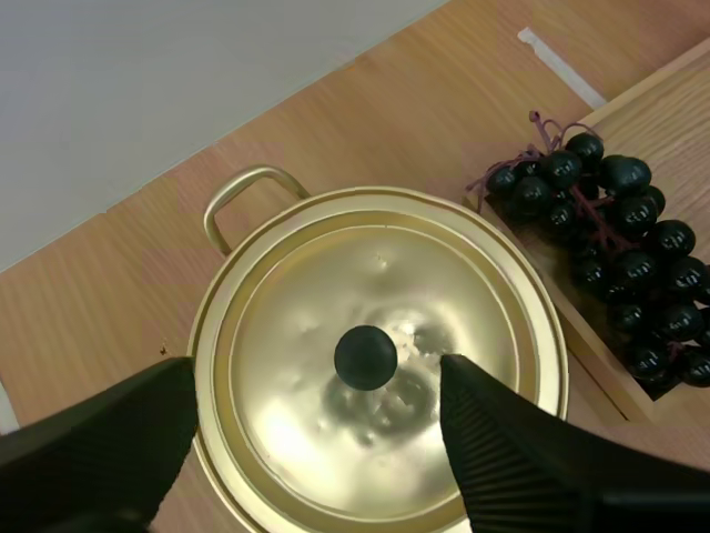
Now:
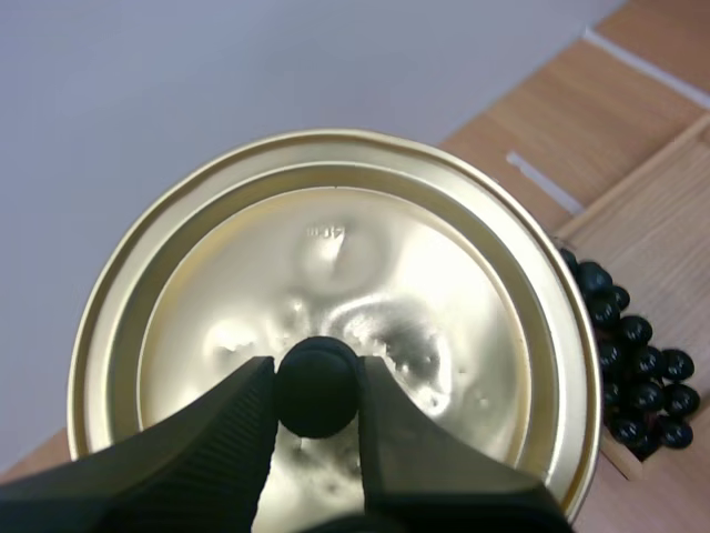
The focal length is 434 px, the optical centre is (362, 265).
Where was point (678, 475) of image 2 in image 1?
[689, 417]
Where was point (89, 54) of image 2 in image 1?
out of view
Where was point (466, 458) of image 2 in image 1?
on the gripper
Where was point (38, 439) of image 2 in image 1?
out of view
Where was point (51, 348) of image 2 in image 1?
out of view
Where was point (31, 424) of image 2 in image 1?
out of view
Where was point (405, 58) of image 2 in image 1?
out of view
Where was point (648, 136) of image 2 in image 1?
[694, 20]
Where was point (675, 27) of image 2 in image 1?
out of view
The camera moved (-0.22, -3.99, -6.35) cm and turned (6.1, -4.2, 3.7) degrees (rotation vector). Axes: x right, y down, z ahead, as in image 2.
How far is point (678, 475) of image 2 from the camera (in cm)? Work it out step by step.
Match in image 1: (689, 417)
Lens distortion: small
With the camera's turn undone = (689, 417) rotated by (-6.1, 4.2, -3.7) degrees = (770, 458)
Parallax in x = 770 - 678 = 92 px
Pixels from centre = 770 - 362 = 408 px
Depth = (focal length * move right - pixels from centre * move ahead) / parallax = (434 * (-0.22) - 408 * (-6.35)) / 92 = (-95.48 - (-2590.8)) / 92 = 2495.32 / 92 = 27.1 cm
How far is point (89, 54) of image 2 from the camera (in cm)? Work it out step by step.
Match in image 1: out of view, so can't triangulate
Depth: about 21.0 cm
